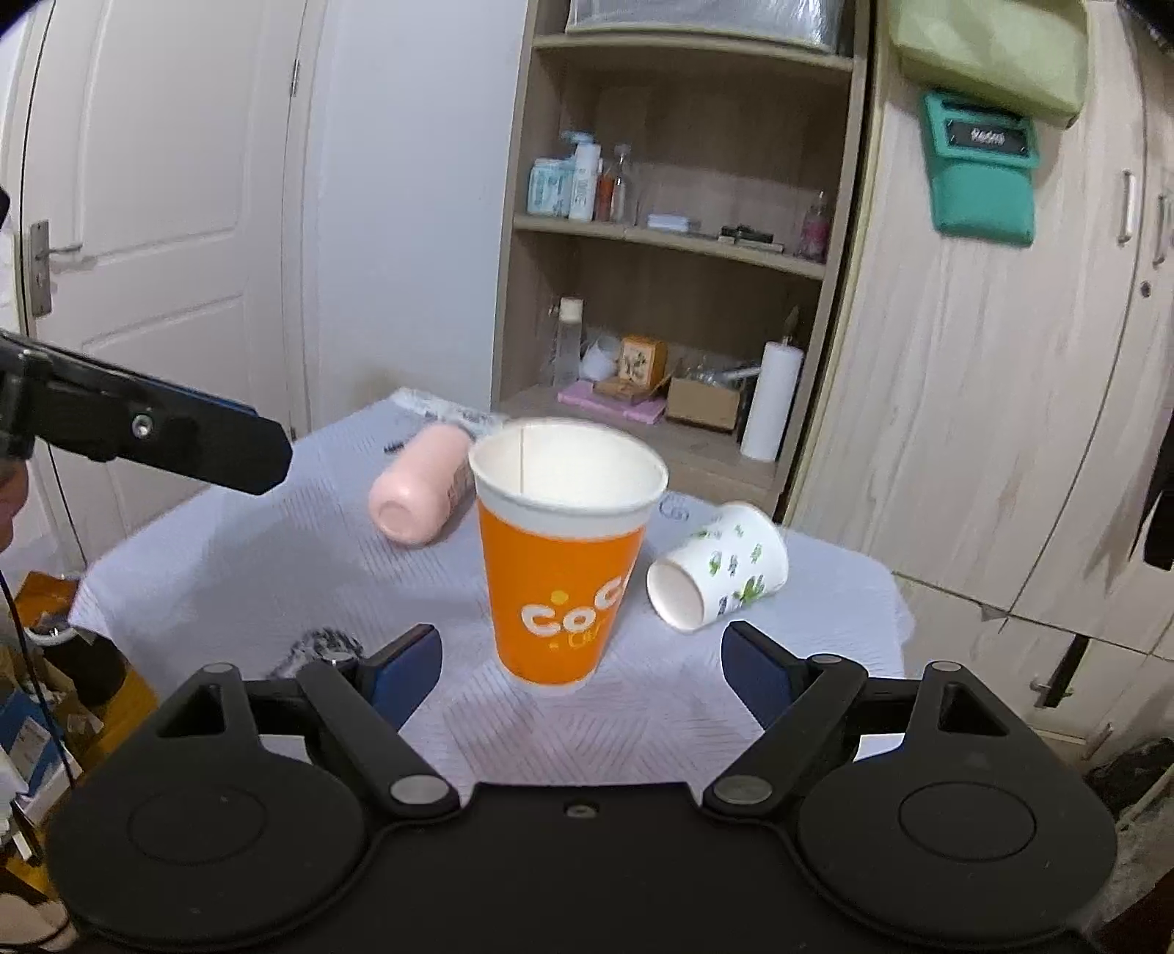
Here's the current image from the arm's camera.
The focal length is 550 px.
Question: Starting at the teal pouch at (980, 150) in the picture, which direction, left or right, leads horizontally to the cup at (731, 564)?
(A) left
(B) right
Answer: A

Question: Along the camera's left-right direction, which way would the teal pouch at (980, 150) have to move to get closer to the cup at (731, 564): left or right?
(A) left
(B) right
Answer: A

